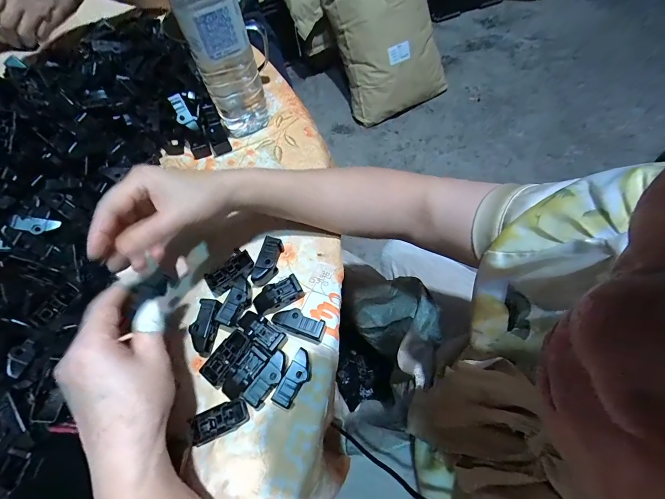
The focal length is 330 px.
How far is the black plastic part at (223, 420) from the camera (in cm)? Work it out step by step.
Edges: (191, 434), (247, 408)
Physical size ≈ 5.2 cm
Size in the image = √((247 - 191)² + (434 - 408)²) = 62 px
Depth = focal length × physical size / size in the image = 330 × 5.2 / 62 = 27.7 cm
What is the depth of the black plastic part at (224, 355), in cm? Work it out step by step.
Edges: (245, 334), (207, 381)
Physical size ≈ 5.5 cm
Size in the image = √((245 - 207)² + (381 - 334)²) = 60 px
Depth = focal length × physical size / size in the image = 330 × 5.5 / 60 = 30.2 cm
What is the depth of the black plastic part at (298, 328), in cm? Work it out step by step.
Edges: (274, 314), (323, 336)
Physical size ≈ 5.0 cm
Size in the image = √((323 - 274)² + (336 - 314)²) = 54 px
Depth = focal length × physical size / size in the image = 330 × 5.0 / 54 = 30.6 cm
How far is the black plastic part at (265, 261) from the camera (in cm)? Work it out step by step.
Edges: (278, 238), (258, 287)
Physical size ≈ 5.4 cm
Size in the image = √((278 - 258)² + (287 - 238)²) = 53 px
Depth = focal length × physical size / size in the image = 330 × 5.4 / 53 = 33.6 cm
